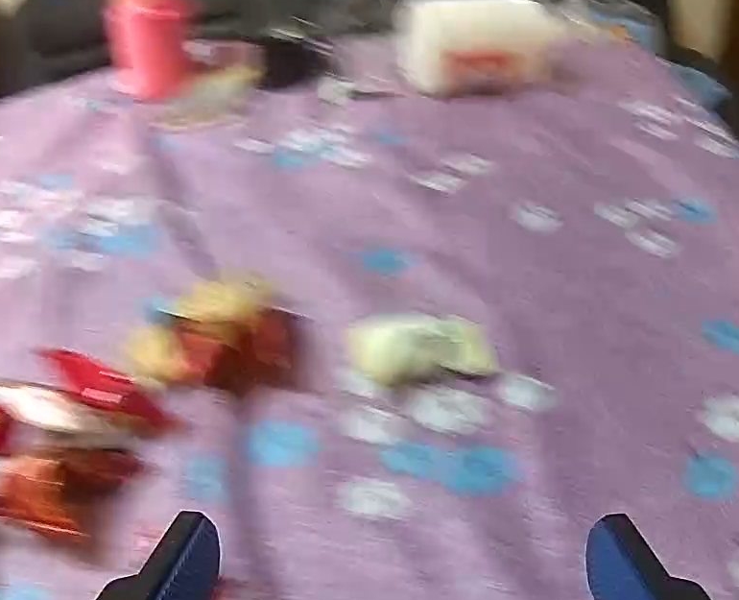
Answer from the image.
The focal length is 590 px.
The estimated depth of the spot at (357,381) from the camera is 10.1in.
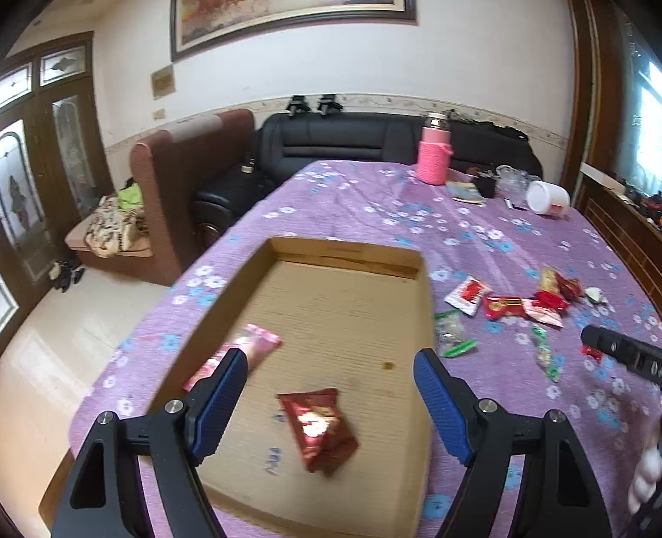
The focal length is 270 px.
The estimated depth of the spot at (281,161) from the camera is 60.7in.
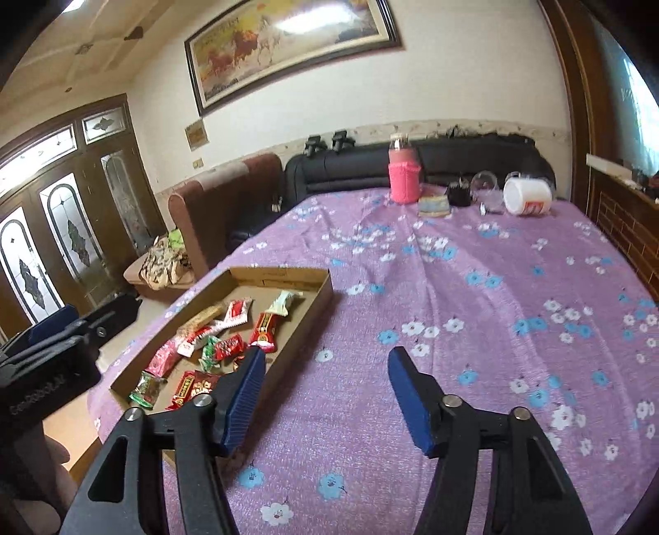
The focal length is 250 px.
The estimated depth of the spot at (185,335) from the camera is 12.4in.
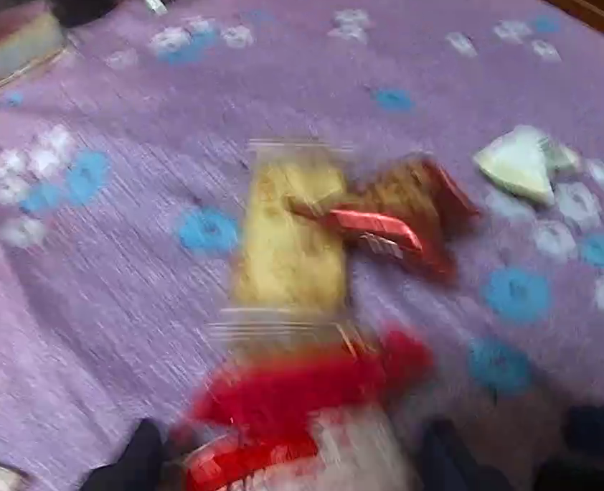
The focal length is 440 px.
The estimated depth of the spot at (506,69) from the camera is 9.7in.
